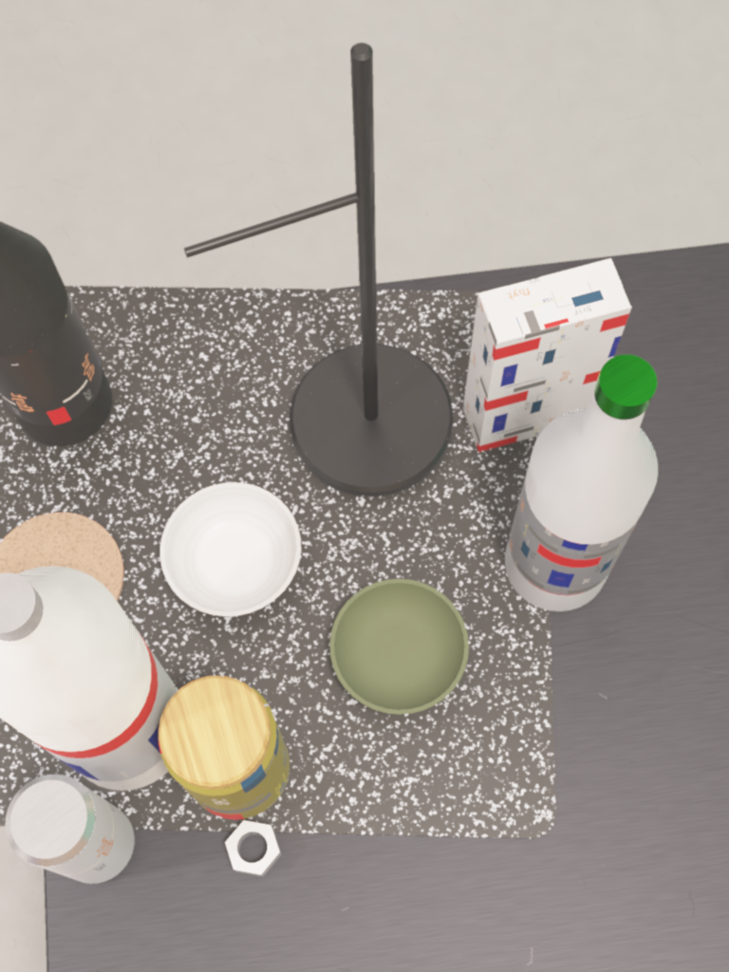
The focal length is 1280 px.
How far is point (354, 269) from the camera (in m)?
1.986
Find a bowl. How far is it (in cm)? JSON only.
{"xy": [399, 646], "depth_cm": 91.6}
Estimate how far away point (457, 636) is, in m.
0.904
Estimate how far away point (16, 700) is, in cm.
65.7
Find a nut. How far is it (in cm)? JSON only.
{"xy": [240, 836], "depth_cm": 85.6}
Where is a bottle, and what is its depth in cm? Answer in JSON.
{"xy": [81, 677], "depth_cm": 66.0}
